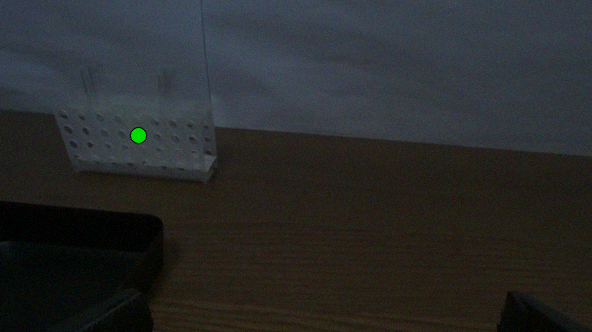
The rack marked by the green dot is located 42 centimetres from the end effector's fingertips.
